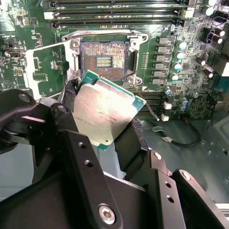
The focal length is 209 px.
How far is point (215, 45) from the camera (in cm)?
25.0
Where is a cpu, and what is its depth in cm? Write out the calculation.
Location: (103, 111)
Edges: (75, 98), (126, 126)
Size in pixels = √((126 - 75)² + (126 - 98)²) = 58 px
True size ≈ 4.1 cm
Distance = focal length × true size / size in pixels = 209 × 4.1 / 58 = 14.8 cm
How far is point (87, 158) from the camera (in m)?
0.082
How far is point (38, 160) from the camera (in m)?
0.106
